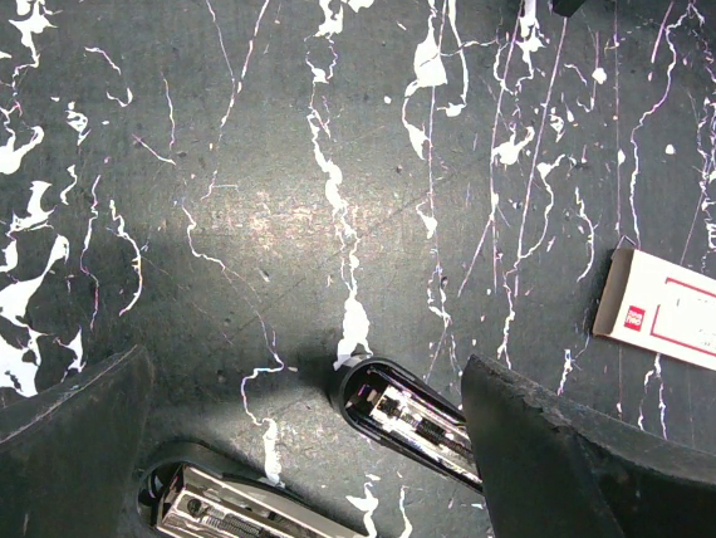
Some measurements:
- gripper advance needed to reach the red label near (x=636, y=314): 6.0 cm
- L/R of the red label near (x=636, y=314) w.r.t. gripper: right
